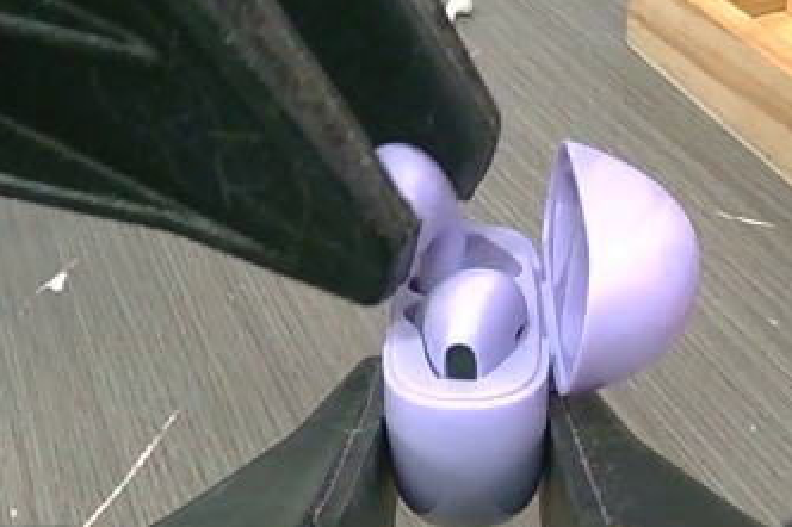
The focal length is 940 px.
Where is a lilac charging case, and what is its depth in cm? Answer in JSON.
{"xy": [614, 280], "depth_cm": 10.7}
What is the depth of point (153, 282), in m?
0.38
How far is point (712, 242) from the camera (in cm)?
39.5
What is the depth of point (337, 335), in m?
0.36
